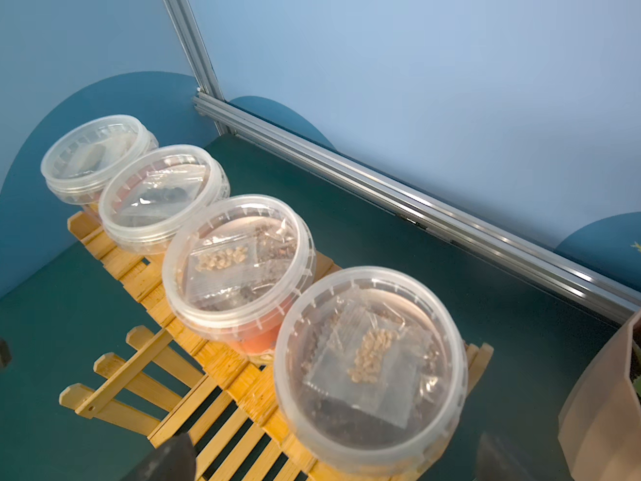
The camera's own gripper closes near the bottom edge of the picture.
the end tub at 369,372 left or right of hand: Right
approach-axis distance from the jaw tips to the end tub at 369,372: 1.1 inches
